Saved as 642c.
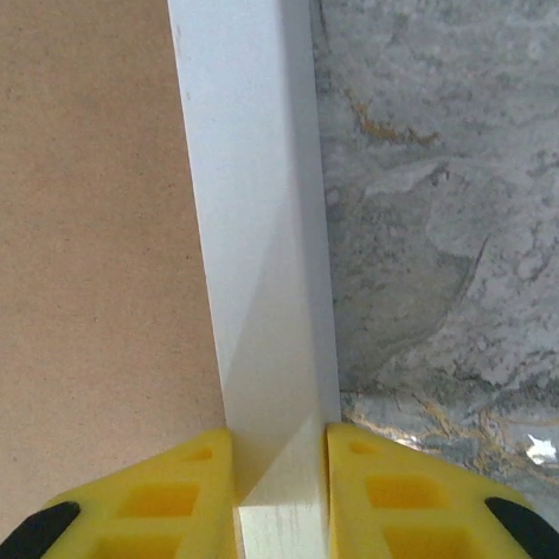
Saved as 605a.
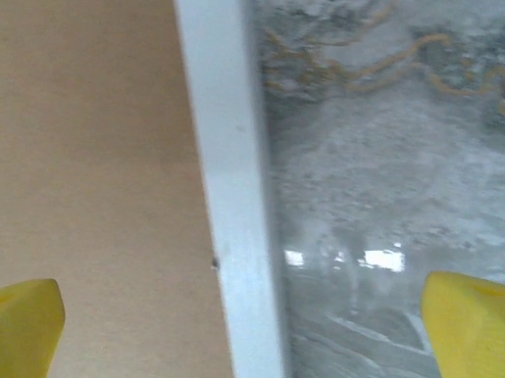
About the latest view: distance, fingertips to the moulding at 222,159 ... 0.045 meters
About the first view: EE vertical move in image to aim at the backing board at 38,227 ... up
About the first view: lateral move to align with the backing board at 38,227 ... left by 0.061 meters
